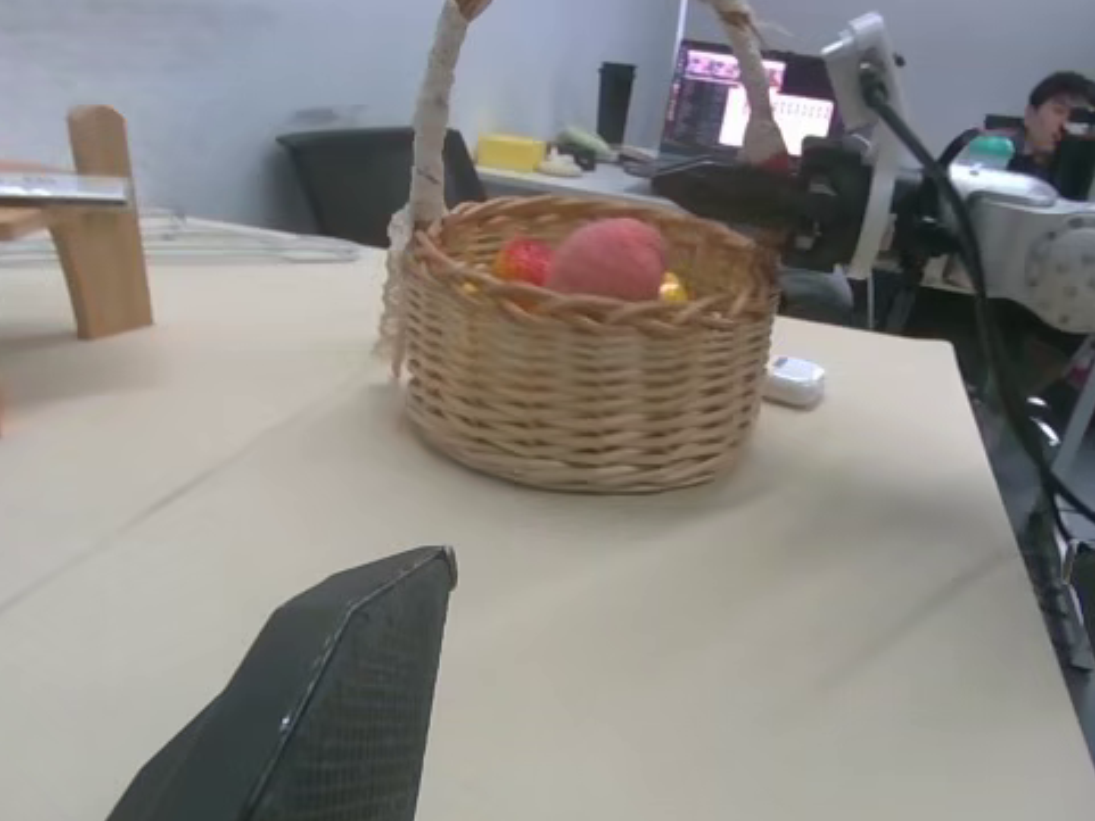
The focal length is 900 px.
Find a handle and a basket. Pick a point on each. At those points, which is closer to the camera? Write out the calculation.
Handle: at (429, 203), depth ≈ 42.4 cm
Basket: at (547, 390), depth ≈ 37.9 cm
Comparison: 37.9 < 42.4
Closer to the camera: basket
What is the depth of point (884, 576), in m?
0.384
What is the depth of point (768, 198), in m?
0.402
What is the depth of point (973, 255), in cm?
40.3
